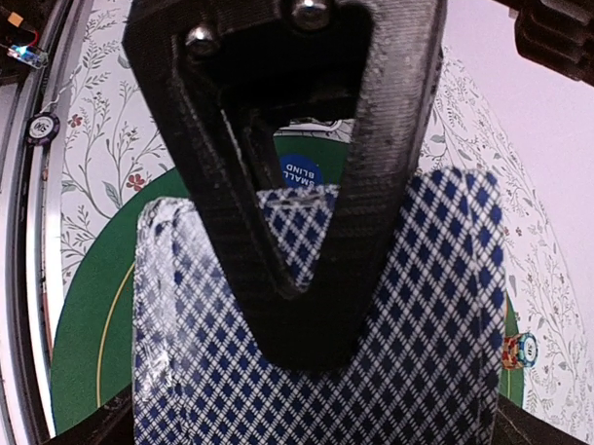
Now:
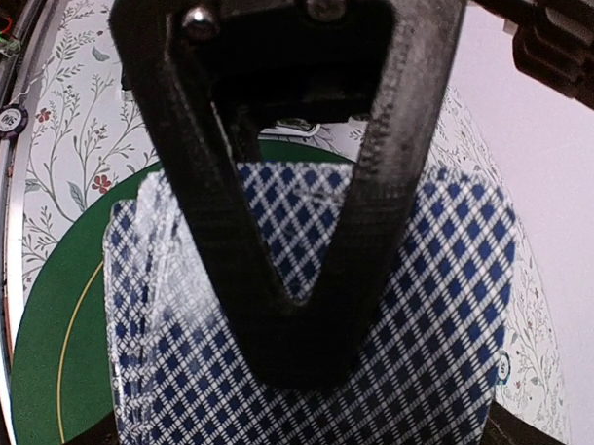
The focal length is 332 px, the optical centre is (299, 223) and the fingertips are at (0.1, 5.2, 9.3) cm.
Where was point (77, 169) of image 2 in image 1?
[111, 170]
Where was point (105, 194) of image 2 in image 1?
[140, 191]
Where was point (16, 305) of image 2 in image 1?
[55, 299]
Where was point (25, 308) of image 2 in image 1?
[65, 301]
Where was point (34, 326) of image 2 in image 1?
[74, 318]
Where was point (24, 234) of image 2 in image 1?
[63, 231]
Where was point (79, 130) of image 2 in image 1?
[111, 134]
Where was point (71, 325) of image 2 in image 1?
[111, 315]
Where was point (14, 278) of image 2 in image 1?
[52, 274]
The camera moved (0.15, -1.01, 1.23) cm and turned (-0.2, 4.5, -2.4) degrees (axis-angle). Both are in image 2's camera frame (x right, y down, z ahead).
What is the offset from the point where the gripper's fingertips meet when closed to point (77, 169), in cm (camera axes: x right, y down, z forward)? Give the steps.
Match in image 1: (111, 170)
Lens distortion: large, but it has little effect on this depth
Corrected for the turn = (111, 170) rotated by (0.2, -4.5, 2.4) degrees = (77, 157)
Parallax in y = 157 - 169 = -12 px
Pixels from centre = 157 - 223 = -66 px
Depth = (focal length * move down - pixels from centre * move ahead) / parallax = (332 * (-1.01) - (-66) * 1.23) / (-12) = (-335.32 - (-81.18)) / (-12) = -254.14 / (-12) = 21.2 cm
Right of the camera ≈ -17.0 cm
Down from the camera ≈ -4.1 cm
From the fingertips = (right, down, depth) - fingertips = (-17.0, -4.1, 21.2) - (0.1, 5.2, 9.3) = (-17.1, -9.3, 11.9) cm
Between the fingers? no
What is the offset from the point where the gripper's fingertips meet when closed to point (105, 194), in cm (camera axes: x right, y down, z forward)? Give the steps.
Match in image 1: (140, 191)
Lens distortion: large, but it has little effect on this depth
Corrected for the turn = (140, 191) rotated by (0.2, -4.5, 2.4) degrees = (108, 181)
Parallax in y = 181 - 194 = -13 px
Pixels from centre = 181 - 223 = -42 px
Depth = (focal length * move down - pixels from centre * move ahead) / parallax = (332 * (-1.01) - (-42) * 1.23) / (-13) = (-335.32 - (-51.66)) / (-13) = -283.66 / (-13) = 21.8 cm
Right of the camera ≈ -14.5 cm
Down from the camera ≈ -2.1 cm
From the fingertips = (right, down, depth) - fingertips = (-14.5, -2.1, 21.8) - (0.1, 5.2, 9.3) = (-14.6, -7.3, 12.5) cm
Between the fingers? no
